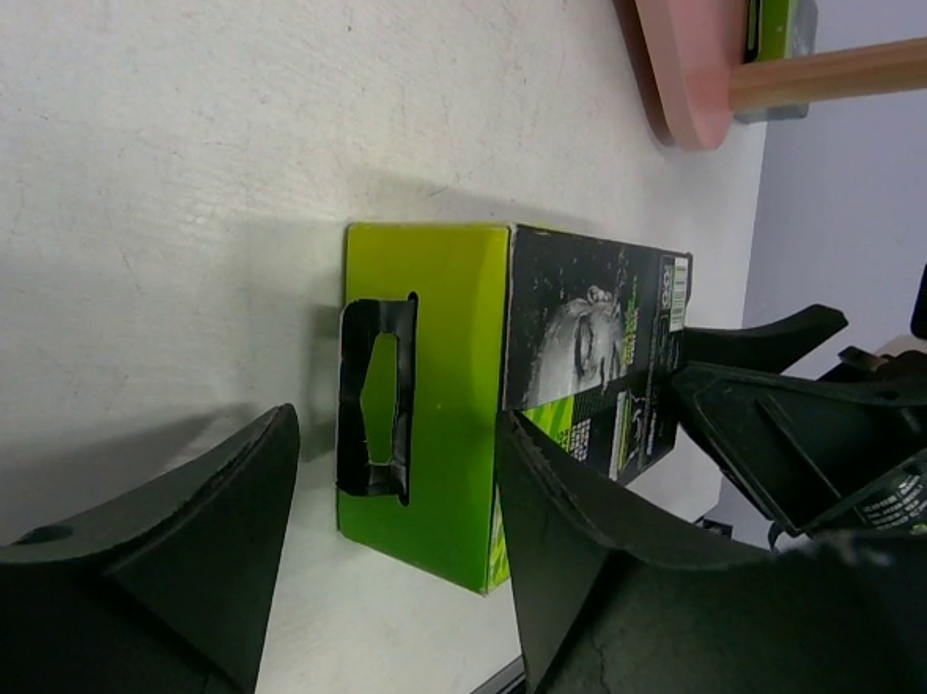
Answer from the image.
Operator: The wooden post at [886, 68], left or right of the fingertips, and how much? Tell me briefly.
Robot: 28.4 centimetres to the right, more or less.
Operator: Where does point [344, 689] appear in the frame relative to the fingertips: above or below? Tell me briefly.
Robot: In the frame, point [344, 689] is below the fingertips.
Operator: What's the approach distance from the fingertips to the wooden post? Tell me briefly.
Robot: Estimated 28.9 centimetres.
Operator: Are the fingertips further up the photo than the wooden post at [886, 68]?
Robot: No.
